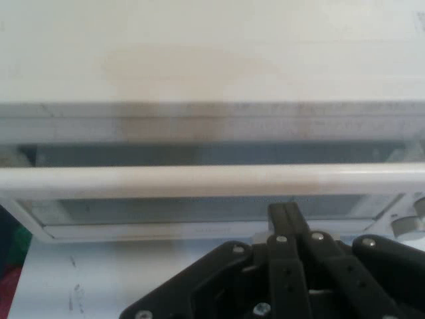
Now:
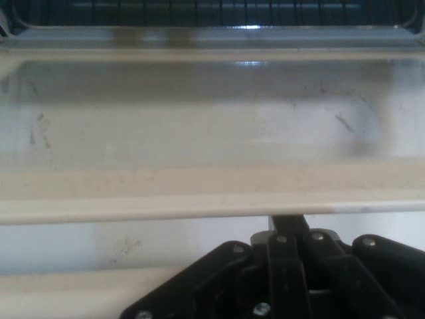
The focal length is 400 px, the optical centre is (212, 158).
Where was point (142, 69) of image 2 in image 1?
[153, 245]
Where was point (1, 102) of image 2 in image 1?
[48, 275]
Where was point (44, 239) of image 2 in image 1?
out of view
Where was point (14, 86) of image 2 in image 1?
[58, 262]
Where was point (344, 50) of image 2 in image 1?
hidden
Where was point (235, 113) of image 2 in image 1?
hidden
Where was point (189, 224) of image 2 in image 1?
out of view
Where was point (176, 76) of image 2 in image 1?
[178, 250]
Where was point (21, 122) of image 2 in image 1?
[63, 292]
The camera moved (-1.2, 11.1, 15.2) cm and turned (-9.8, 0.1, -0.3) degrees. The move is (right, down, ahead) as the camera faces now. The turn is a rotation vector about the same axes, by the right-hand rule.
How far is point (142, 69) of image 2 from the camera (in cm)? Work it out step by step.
Match in image 1: (153, 245)
Lens distortion: small
Corrected for the turn = (153, 245) rotated by (9.8, -0.1, 0.3) degrees = (153, 175)
Shift in y = 175 - 69 = 106 px
Pixels from centre = 175 - 158 = 17 px
Depth = (focal length * move down - pixels from centre * move ahead) / shift = (400 * 11.1 - 17 * 15.2) / 106 = (4440 - 258.4) / 106 = 4181.6 / 106 = 39.4 cm
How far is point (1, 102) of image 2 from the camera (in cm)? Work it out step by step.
Match in image 1: (48, 275)
Lens distortion: small
Corrected for the turn = (48, 275) rotated by (9.8, -0.1, 0.3) degrees = (52, 203)
Shift in y = 203 - 102 = 101 px
Pixels from centre = 203 - 158 = 45 px
Depth = (focal length * move down - pixels from centre * move ahead) / shift = (400 * 11.1 - 45 * 15.2) / 101 = (4440 - 684) / 101 = 3756 / 101 = 37.2 cm
